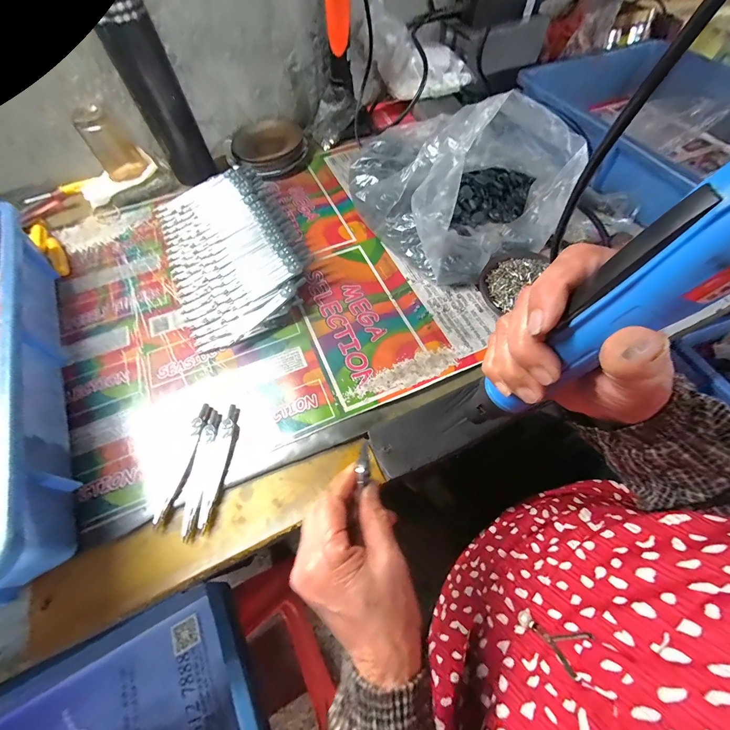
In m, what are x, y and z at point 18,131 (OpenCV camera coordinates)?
(-0.496, -0.334, 0.453)

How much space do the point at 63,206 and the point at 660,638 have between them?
77.1 centimetres

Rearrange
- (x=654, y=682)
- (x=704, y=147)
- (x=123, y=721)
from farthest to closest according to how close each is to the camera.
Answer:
1. (x=704, y=147)
2. (x=123, y=721)
3. (x=654, y=682)

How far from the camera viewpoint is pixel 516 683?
205 millimetres

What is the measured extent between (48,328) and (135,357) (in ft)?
0.32

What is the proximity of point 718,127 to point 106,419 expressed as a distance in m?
0.92

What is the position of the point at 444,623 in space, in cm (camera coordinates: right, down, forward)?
(7.8, 25.6, 31.4)

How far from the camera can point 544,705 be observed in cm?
18.6

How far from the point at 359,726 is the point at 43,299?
506mm

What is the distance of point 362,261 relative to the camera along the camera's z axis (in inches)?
16.43

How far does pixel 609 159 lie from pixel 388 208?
31.8cm

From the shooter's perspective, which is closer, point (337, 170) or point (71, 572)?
point (71, 572)

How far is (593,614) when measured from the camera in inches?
8.00

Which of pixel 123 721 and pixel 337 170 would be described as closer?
pixel 123 721

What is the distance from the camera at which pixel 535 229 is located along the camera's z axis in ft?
1.30

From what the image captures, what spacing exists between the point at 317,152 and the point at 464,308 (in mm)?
405

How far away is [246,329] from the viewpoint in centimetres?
36.1

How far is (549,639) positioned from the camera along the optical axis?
21.2 cm

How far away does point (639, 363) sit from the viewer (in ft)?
0.38

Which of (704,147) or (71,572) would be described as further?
(704,147)

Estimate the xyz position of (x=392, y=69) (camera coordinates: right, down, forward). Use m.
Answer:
(0.046, -0.507, 0.542)

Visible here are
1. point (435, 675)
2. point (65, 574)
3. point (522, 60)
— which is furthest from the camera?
point (522, 60)

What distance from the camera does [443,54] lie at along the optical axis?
21.19 inches
